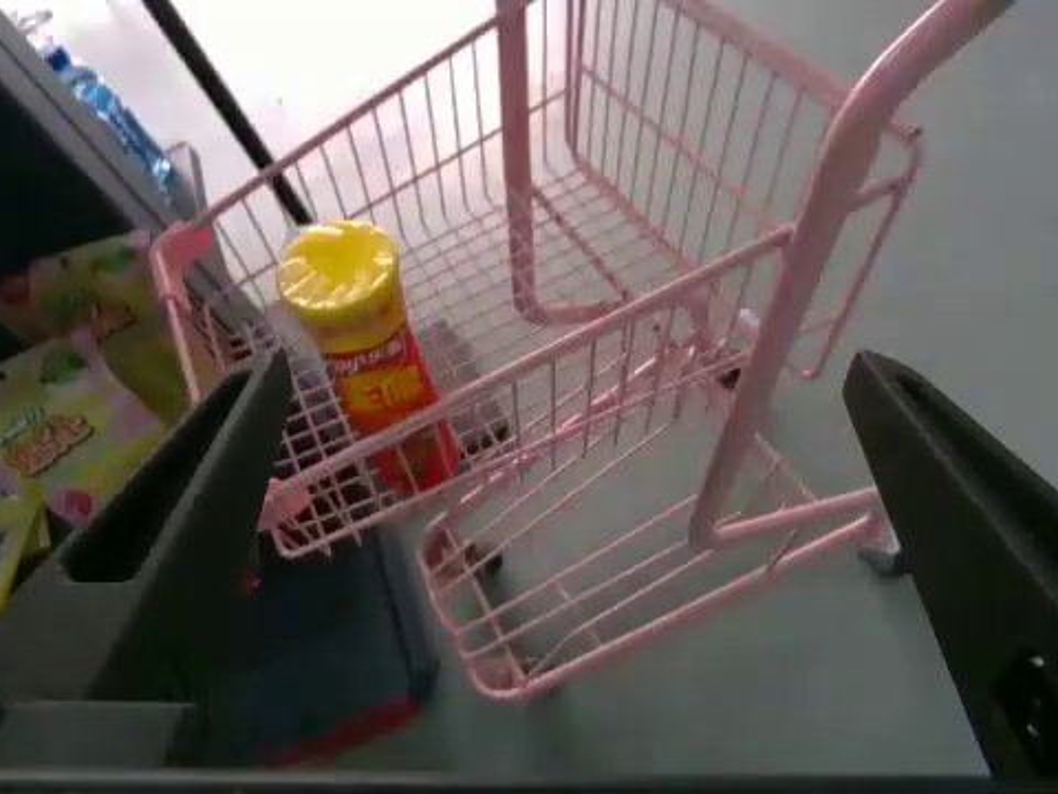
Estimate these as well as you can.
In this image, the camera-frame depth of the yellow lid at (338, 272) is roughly 16 in.
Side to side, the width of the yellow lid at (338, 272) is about 3 in.
